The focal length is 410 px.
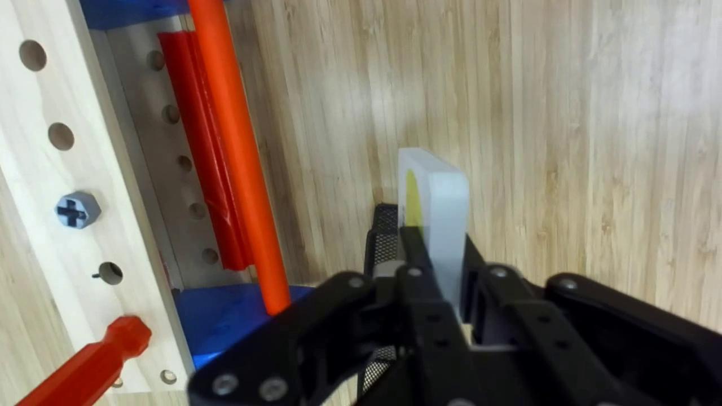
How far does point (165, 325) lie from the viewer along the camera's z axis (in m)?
0.249

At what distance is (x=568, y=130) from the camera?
0.994 ft

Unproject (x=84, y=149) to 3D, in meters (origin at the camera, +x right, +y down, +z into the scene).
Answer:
(-0.147, -0.030, 0.220)

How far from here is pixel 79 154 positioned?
0.725ft

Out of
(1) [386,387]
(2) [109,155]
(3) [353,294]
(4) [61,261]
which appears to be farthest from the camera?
(4) [61,261]

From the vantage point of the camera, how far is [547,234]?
12.91 inches

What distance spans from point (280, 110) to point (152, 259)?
146mm

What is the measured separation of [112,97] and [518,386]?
0.342 meters

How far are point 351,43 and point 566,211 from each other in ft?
0.680

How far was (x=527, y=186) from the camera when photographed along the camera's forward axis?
1.045 ft

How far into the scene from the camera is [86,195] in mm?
225

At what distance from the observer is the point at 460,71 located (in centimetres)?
29.9

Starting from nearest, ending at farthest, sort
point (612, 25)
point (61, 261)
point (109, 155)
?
point (109, 155) → point (61, 261) → point (612, 25)

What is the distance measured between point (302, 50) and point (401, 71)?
0.248 ft

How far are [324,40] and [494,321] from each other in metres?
0.251

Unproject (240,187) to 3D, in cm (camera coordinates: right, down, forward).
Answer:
(-7.9, -1.2, 27.2)

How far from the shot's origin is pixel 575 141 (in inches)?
11.99

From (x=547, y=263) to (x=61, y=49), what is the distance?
0.349 m

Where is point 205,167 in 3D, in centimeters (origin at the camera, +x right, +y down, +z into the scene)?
(-12.5, -3.1, 33.2)

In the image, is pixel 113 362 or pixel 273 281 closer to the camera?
pixel 113 362

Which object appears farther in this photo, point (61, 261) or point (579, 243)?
point (579, 243)

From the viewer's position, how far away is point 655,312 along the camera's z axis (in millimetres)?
108

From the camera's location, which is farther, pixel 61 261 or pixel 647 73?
pixel 647 73
